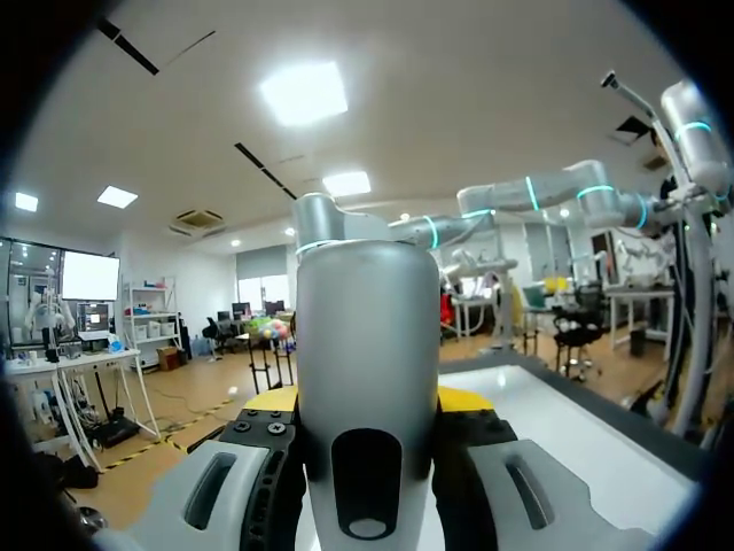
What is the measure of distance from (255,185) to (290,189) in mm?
543

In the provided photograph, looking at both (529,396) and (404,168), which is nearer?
(529,396)

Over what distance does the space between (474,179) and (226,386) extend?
457.3cm

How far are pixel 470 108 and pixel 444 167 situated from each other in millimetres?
1184

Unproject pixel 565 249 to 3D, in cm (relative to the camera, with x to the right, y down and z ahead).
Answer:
(421.9, -74.8, 404.5)

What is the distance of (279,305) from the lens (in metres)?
5.07

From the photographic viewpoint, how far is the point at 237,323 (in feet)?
15.51

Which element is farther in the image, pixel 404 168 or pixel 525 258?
pixel 525 258

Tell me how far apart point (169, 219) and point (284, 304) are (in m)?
3.05

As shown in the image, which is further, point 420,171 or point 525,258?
point 525,258

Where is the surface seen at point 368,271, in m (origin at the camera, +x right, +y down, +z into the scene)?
(-0.001, -0.004, 0.074)

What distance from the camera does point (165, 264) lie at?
3.58 metres

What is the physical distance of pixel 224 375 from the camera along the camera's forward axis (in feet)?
9.71

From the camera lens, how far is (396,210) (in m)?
4.27

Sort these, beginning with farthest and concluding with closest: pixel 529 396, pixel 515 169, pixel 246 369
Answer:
pixel 246 369, pixel 515 169, pixel 529 396

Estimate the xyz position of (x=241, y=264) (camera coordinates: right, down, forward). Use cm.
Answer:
(-313.9, -46.1, 520.2)

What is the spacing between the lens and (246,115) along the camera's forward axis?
1512 millimetres

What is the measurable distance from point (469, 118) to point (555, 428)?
8.447ft

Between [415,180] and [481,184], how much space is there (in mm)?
1108

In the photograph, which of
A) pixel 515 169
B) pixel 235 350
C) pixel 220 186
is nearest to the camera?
pixel 220 186

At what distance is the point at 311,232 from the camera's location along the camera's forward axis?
1.455ft

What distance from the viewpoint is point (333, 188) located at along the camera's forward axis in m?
3.28

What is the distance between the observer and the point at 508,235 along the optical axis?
481.4 centimetres
